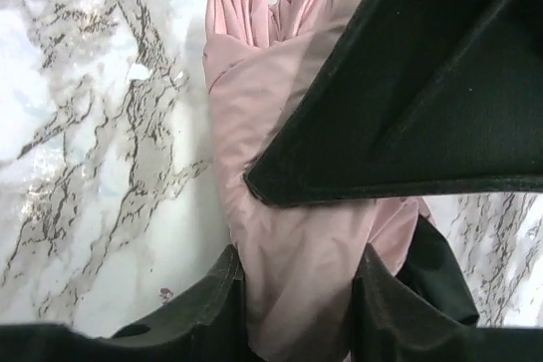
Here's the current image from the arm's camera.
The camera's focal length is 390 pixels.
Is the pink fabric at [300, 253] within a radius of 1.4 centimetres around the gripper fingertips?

No

